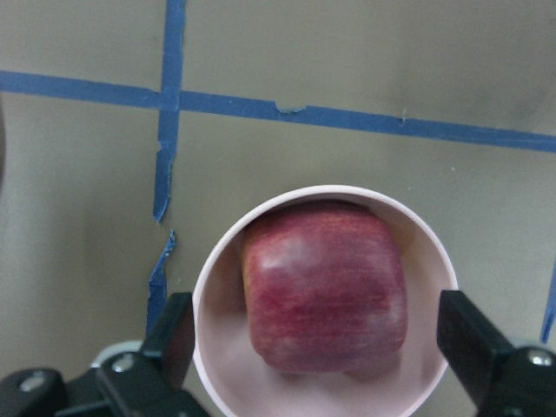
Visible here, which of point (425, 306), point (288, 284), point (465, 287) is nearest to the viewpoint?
point (288, 284)

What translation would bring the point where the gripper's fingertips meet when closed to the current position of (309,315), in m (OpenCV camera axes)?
(-0.001, 0.006, 0.009)

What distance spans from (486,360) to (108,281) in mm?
182

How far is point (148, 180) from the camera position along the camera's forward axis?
211 mm

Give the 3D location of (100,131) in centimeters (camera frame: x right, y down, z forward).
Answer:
(-9.3, -3.8, 20.4)

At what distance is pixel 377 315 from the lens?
17.2 cm

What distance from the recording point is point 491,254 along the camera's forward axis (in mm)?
245

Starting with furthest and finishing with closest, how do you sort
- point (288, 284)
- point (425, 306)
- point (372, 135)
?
point (372, 135), point (425, 306), point (288, 284)

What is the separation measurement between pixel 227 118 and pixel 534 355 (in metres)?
0.17

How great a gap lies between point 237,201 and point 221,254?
45 millimetres

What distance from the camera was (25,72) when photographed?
19.6 cm

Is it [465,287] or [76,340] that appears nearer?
[76,340]

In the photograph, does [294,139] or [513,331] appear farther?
[513,331]

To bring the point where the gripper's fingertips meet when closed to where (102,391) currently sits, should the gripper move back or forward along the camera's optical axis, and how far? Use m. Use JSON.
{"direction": "back", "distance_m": 0.068}

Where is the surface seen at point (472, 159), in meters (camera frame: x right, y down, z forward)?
(0.108, -0.027, 0.234)

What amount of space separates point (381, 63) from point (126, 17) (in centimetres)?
13.2

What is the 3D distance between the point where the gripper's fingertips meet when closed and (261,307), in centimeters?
2.4

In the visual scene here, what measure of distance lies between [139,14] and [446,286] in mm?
196

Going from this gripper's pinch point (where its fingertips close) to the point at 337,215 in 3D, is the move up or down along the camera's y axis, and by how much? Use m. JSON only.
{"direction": "up", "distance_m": 0.035}

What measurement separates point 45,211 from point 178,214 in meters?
0.07

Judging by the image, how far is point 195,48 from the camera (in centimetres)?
20.5

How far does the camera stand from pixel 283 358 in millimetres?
173

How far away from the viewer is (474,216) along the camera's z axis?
24.0cm

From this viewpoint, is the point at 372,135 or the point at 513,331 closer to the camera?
the point at 372,135

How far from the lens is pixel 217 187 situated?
21.7cm

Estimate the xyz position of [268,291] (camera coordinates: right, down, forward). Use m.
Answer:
(-0.007, 0.035, 0.168)

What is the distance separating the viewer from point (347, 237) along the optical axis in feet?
0.58
